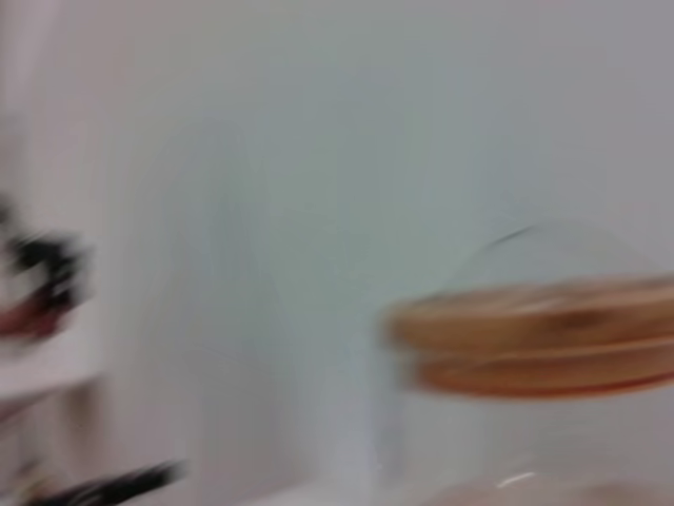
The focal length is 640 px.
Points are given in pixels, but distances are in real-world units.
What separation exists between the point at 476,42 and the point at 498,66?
2.4cm

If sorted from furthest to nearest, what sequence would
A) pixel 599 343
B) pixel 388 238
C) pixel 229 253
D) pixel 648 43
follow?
pixel 229 253 > pixel 388 238 > pixel 648 43 > pixel 599 343

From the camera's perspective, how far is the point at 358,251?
1.627ft

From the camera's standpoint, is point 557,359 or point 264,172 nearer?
point 557,359

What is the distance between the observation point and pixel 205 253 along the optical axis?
658mm

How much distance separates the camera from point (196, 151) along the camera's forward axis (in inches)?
25.51

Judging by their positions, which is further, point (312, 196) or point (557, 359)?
point (312, 196)

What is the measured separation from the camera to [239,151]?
0.596 metres

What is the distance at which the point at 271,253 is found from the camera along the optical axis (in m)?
0.579

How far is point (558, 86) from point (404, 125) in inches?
4.48

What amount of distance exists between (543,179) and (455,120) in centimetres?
7.6

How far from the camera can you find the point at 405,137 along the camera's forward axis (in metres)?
0.452

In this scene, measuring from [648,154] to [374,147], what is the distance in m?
0.194

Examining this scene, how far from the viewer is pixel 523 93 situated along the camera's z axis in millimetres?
387

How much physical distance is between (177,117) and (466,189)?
14.46 inches

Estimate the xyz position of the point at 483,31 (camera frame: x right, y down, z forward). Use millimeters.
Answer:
(88, -141, 405)

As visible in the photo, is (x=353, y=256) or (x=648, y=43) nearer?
(x=648, y=43)

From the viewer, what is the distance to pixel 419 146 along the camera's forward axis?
44.3 cm

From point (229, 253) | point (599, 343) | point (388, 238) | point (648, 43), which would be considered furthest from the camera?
point (229, 253)

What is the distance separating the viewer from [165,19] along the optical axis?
2.170 feet

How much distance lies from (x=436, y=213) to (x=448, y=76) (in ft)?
0.298

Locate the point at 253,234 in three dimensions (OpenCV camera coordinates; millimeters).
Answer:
(-85, -19, 595)

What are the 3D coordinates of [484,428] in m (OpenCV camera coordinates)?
(0.094, 0.116, 0.428)
